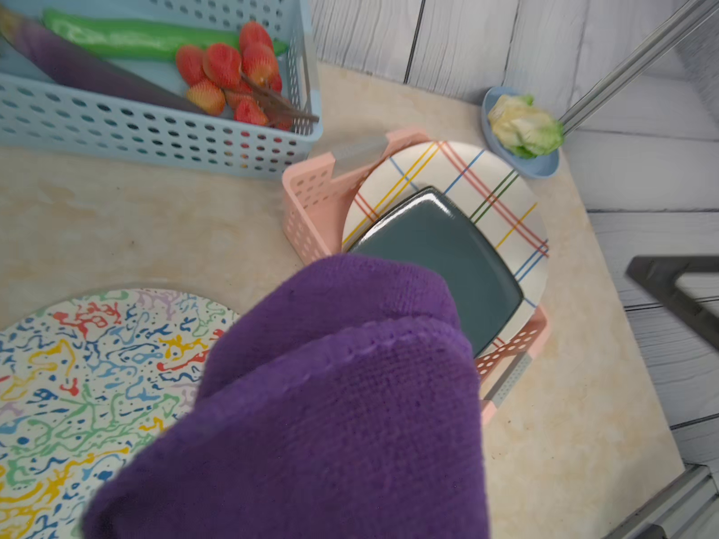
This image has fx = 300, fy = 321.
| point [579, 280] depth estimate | 0.548 m |
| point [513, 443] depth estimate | 0.378 m |
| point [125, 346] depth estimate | 0.265 m |
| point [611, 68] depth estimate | 0.593 m |
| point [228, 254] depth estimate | 0.321 m |
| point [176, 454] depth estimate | 0.058 m |
